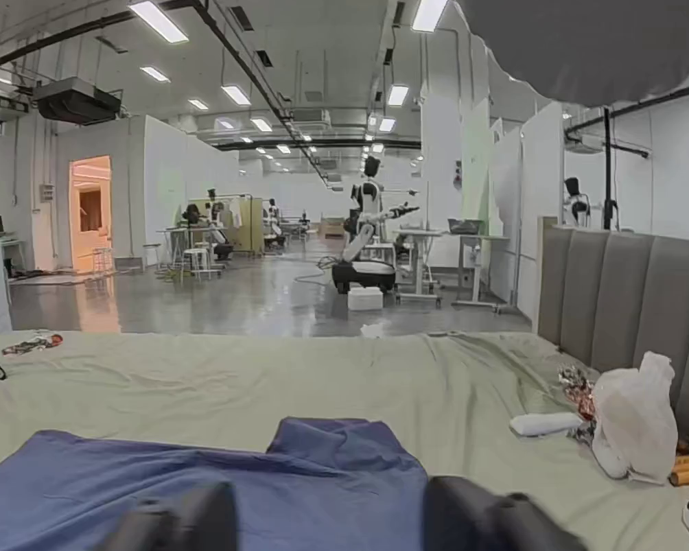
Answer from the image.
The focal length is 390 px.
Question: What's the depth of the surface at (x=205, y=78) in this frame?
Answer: Somewhere near 7.08 metres.

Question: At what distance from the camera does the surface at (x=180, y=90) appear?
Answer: 7.06 metres, roughly.

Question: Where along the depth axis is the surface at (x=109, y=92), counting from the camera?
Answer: 6.28 metres or so.

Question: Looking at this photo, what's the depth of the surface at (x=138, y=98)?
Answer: 6.81 metres.

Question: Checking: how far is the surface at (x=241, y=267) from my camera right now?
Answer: Looks like 6.39 metres.

